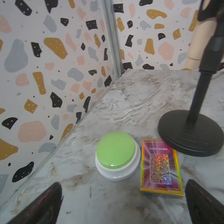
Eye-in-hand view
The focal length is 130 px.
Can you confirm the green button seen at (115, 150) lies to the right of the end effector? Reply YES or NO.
NO
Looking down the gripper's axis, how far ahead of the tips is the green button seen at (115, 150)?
110 mm
